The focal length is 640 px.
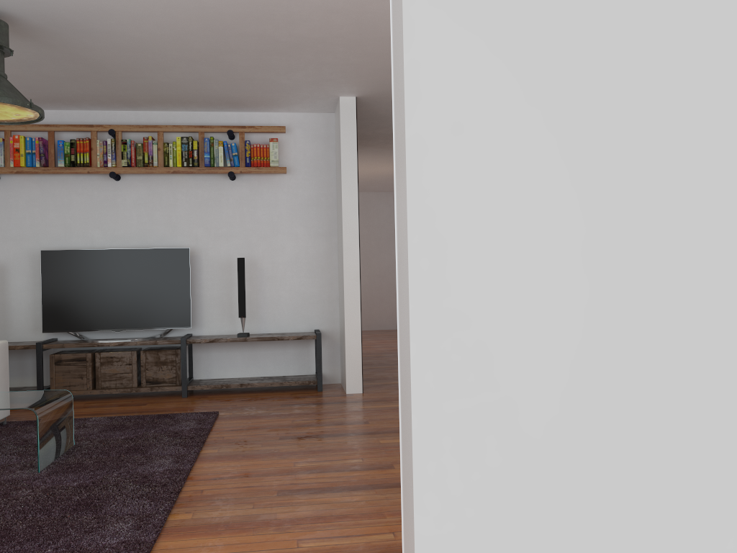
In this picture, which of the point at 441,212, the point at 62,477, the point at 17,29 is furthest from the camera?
the point at 17,29

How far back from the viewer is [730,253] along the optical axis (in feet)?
3.30

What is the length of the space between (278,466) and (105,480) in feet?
2.78

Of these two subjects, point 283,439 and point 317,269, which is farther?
point 317,269

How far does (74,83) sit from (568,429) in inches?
195

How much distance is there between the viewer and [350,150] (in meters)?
5.39

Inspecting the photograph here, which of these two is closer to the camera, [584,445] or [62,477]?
[584,445]

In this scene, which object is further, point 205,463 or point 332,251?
point 332,251

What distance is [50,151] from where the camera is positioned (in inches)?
215

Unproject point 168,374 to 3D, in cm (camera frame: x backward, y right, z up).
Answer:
(-544, -170, -84)

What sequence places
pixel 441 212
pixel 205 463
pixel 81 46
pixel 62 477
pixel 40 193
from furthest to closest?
pixel 40 193
pixel 81 46
pixel 205 463
pixel 62 477
pixel 441 212

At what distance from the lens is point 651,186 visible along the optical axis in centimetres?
99

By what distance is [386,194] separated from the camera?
11619 millimetres

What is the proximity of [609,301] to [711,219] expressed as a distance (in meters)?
0.21

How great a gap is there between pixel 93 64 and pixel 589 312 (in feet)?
14.5

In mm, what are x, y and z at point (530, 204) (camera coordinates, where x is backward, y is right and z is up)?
(-963, 244, 108)

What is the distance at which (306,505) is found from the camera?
2772 mm

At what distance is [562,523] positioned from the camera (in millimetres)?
968

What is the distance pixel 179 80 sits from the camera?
191 inches

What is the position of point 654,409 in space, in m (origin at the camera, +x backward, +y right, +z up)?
(-0.99, 0.44, -0.21)

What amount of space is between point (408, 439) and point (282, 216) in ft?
16.5

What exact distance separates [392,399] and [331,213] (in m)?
1.84

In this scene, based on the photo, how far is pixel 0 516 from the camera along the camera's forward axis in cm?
267
